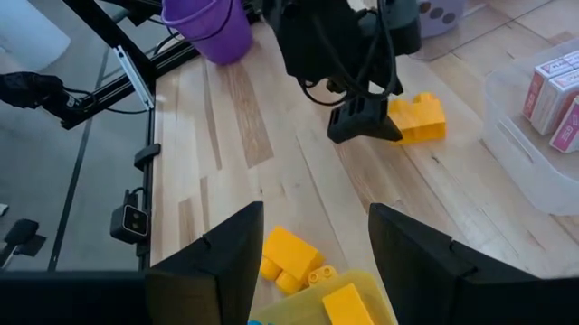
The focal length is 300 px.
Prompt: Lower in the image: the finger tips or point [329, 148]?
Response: The finger tips are lower in the image.

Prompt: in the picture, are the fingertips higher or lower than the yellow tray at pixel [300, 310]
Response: The fingertips are higher in the picture.

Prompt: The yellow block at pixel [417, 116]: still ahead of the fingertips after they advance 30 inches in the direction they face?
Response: No

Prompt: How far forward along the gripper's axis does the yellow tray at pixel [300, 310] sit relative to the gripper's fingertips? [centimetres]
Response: 12.8 centimetres ahead.

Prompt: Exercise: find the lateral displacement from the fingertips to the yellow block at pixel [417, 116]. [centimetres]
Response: Probably 14.4 centimetres to the right.

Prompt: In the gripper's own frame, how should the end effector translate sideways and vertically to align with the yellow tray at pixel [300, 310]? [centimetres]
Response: Shift 0.1 centimetres to the left and 18.4 centimetres down.

